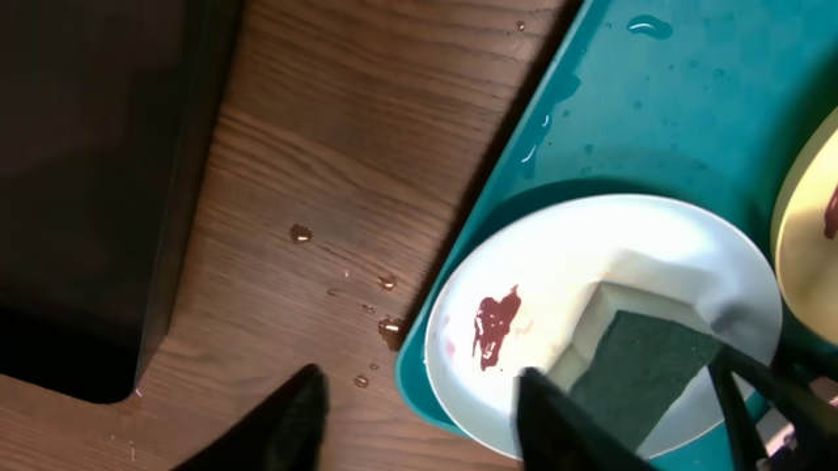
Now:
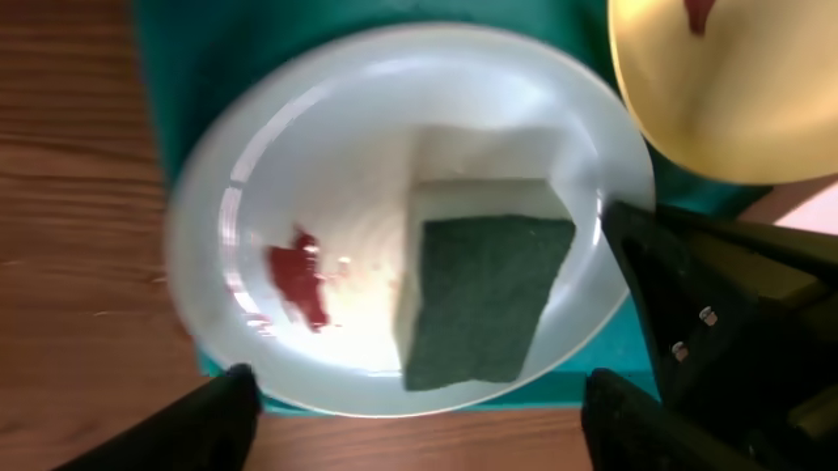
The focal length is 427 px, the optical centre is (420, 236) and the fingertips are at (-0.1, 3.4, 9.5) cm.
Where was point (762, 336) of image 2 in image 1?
out of view
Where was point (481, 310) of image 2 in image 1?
[629, 385]
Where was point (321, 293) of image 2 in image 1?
[503, 341]
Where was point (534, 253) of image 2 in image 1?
[685, 353]
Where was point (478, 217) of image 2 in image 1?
[654, 317]
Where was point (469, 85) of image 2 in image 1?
[662, 233]
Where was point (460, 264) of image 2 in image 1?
[633, 345]
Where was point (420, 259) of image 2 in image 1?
[604, 334]
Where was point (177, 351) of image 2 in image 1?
[371, 340]
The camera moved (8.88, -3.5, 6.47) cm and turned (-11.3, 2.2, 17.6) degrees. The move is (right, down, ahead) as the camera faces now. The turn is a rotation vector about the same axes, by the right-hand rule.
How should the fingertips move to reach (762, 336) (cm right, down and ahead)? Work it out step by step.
In image 1: out of view, so can't triangulate
Depth by eye ≈ 11.1 cm
Right of the camera = (x - centre x) × depth / focal length = (762 - 420) × 11.1 / 427 = 8.9 cm
Down from the camera = (y - centre y) × depth / focal length = (336 - 236) × 11.1 / 427 = 2.6 cm
Offset = (right, down, depth) - fingertips = (8.9, 2.6, 11.1) - (-0.1, 3.4, 9.5) = (9.0, -0.8, 1.6) cm
Is that point where the fingertips would close? no
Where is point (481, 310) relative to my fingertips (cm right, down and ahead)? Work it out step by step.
In image 1: (629, 385)
Lens distortion: small
Corrected for the turn = (629, 385) rotated by (11.3, -2.2, -17.6) degrees = (624, 232)
Parallax in x = 624 - 481 = 143 px
Pixels from centre = 624 - 420 = 204 px
Depth = (focal length × move right - pixels from centre × move ahead) / parallax = (427 × 8.88 - 204 × 6.47) / 143 = (3791.76 - 1319.88) / 143 = 2471.88 / 143 = 17.3 cm
Right of the camera = (x - centre x) × depth / focal length = (481 - 420) × 17.3 / 427 = 2.5 cm
Down from the camera = (y - centre y) × depth / focal length = (310 - 236) × 17.3 / 427 = 3.0 cm
Offset = (right, down, depth) - fingertips = (2.5, 3.0, 17.3) - (-0.1, 3.4, 9.5) = (2.6, -0.4, 7.8) cm
Is that point where the fingertips would close? no
